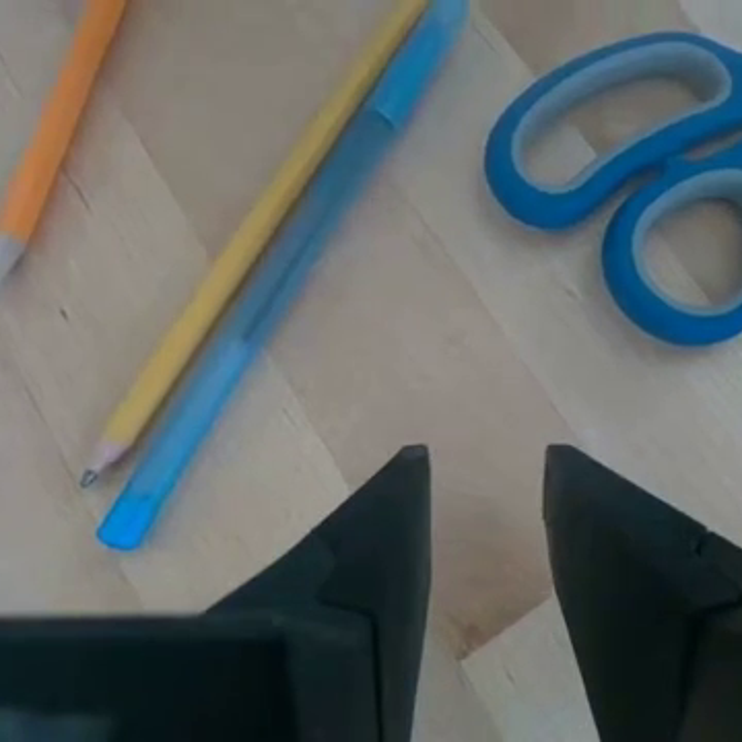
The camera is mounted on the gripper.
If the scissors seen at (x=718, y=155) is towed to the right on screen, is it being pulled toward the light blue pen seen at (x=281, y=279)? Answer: no
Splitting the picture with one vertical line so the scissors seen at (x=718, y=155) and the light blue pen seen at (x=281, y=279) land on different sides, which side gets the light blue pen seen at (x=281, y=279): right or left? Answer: left
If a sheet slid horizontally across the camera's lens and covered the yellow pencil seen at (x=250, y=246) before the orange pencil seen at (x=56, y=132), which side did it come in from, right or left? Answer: right
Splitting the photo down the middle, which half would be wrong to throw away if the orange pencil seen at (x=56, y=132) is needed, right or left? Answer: left
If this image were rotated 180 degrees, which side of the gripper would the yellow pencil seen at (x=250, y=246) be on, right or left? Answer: right
